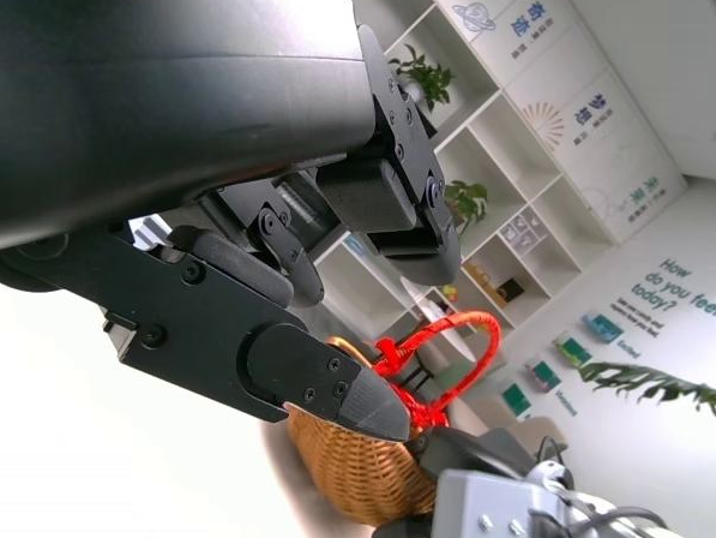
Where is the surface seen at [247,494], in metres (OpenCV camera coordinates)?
(-0.088, 0.180, 0.378)

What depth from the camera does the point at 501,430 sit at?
2.695 m

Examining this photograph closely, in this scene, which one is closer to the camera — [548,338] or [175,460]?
[175,460]

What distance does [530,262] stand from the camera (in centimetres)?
395.4

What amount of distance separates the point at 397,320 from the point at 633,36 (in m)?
2.514

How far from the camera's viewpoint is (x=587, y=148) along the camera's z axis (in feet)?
11.448

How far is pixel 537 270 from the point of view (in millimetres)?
3984

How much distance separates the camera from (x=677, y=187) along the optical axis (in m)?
3.624

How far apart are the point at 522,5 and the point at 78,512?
3700 millimetres

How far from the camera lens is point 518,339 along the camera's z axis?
3.841 meters

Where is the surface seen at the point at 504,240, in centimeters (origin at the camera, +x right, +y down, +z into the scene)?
(117.1, -22.5, 378.2)

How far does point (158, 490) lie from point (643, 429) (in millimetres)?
2955

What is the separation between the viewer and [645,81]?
10.286 feet

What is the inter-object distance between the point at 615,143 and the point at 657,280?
105.9 centimetres

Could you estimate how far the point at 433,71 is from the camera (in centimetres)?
344.7

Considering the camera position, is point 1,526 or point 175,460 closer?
point 1,526

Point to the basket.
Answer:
(355,473)

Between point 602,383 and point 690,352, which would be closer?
point 602,383
